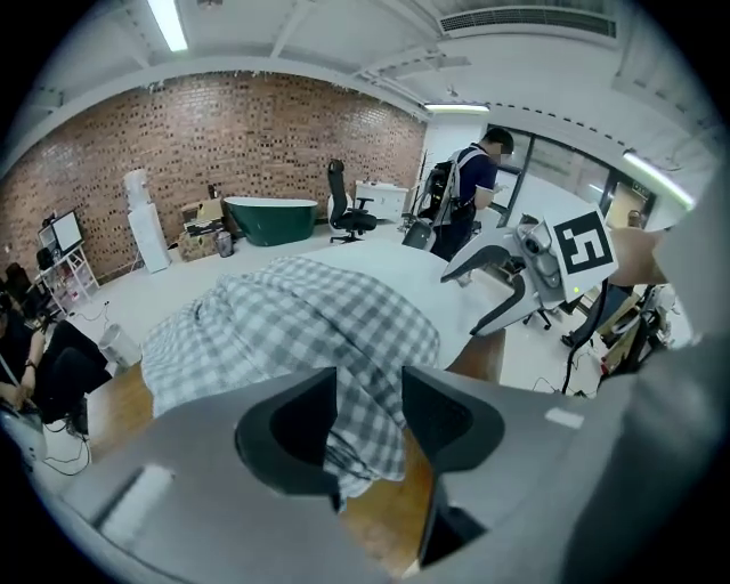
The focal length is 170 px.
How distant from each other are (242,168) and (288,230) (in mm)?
1174

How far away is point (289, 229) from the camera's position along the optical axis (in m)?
2.247

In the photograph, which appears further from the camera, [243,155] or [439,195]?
[243,155]

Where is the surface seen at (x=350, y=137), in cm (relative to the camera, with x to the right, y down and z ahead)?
(-30.7, -267.2, 259.6)

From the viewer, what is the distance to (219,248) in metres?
1.797

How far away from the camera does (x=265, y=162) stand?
2020 mm

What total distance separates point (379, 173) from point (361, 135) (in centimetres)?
92.3

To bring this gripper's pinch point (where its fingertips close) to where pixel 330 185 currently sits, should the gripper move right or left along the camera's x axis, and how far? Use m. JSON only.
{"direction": "left", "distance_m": 0.459}

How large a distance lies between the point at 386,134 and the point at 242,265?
11.987ft

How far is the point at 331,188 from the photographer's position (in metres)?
1.912

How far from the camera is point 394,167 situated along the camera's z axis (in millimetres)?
3546

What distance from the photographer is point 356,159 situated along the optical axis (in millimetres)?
2912

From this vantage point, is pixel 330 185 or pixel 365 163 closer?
pixel 330 185

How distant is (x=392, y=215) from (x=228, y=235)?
3.205 metres

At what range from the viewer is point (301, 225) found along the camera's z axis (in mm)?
2342

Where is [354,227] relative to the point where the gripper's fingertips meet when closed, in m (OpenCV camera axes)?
(-0.176, -0.762, 2.003)

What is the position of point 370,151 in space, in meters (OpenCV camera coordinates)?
(0.051, -2.662, 2.975)

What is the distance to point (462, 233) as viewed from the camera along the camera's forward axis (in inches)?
45.22

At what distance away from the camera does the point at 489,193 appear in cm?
93.5

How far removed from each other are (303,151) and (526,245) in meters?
3.196

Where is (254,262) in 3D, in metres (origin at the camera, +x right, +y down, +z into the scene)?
(-1.339, -0.250, 1.846)

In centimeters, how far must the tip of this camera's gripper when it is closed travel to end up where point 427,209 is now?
141.0

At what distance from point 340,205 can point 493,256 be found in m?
2.182

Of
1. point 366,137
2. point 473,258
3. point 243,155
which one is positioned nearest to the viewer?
point 473,258

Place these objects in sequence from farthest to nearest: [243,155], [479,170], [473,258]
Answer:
[243,155] → [479,170] → [473,258]
